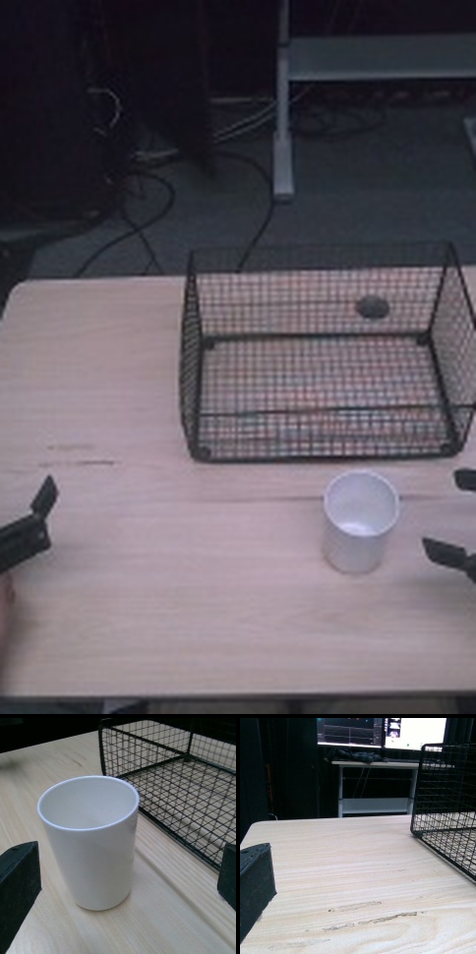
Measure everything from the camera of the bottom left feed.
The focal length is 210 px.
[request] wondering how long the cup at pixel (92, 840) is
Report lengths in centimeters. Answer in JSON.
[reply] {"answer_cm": 11.7}
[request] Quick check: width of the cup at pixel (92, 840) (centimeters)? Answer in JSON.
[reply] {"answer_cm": 6.0}
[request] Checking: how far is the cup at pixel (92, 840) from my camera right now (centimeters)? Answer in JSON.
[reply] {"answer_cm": 13.4}
